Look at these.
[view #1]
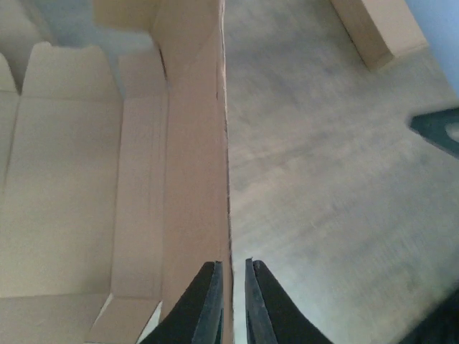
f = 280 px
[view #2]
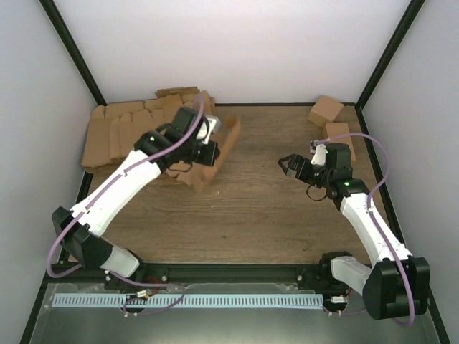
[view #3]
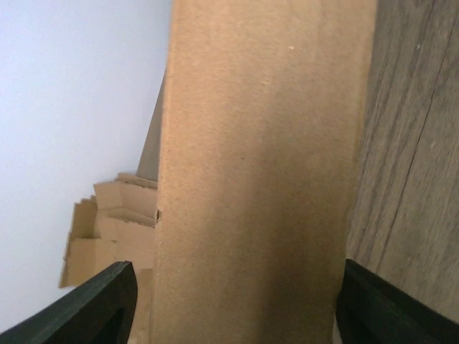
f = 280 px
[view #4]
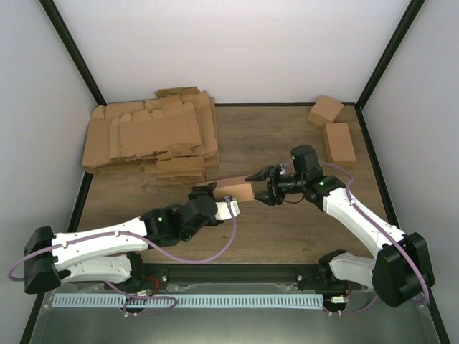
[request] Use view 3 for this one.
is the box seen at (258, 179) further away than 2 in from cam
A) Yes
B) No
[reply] A
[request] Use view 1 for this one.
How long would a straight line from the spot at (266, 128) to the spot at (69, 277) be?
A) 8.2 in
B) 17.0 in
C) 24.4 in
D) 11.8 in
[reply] D
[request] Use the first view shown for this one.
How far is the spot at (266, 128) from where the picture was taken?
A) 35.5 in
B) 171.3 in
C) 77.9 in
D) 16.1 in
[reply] D
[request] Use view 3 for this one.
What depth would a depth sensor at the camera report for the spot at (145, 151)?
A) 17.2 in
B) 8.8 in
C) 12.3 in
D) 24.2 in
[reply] D
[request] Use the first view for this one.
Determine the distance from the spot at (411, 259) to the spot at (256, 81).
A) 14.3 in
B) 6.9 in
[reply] A
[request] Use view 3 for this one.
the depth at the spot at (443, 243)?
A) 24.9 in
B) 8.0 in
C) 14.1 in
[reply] B
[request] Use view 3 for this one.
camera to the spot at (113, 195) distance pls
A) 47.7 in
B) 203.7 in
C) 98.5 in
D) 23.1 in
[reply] D
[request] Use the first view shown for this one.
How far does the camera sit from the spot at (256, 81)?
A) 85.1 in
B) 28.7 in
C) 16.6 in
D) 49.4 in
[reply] C
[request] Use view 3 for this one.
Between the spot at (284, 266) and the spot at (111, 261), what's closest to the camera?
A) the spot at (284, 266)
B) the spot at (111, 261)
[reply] A
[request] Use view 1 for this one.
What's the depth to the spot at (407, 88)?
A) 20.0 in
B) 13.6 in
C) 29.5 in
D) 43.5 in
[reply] A
